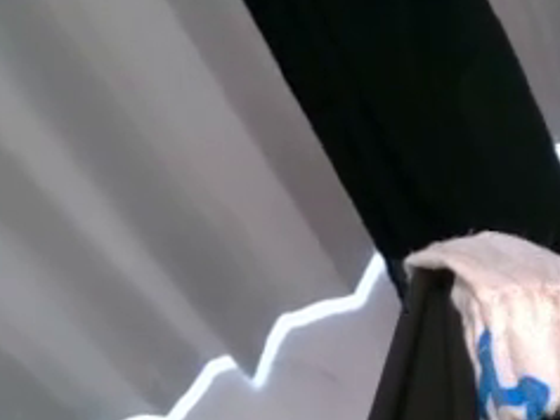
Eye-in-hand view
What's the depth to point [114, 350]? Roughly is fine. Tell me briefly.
The photo places point [114, 350] at a depth of 144 cm.

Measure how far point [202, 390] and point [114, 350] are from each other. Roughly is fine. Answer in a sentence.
Taking depth into account, point [202, 390] and point [114, 350] are 18 cm apart.

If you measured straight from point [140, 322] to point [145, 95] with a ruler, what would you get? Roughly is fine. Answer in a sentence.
Point [145, 95] lies at a distance from point [140, 322] of about 43 cm.

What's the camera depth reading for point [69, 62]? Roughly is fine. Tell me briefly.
Point [69, 62] is at a depth of 118 cm.

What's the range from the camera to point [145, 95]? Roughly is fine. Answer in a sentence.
The distance between the camera and point [145, 95] comes out to 124 cm.

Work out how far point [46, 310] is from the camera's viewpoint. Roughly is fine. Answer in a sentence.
Relative to the camera, point [46, 310] sits at a depth of 136 cm.

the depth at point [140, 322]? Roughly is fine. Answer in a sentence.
From the viewpoint of this photo, point [140, 322] is 143 cm away.

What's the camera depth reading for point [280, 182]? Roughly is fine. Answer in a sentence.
In this image, the depth of point [280, 182] is roughly 140 cm.

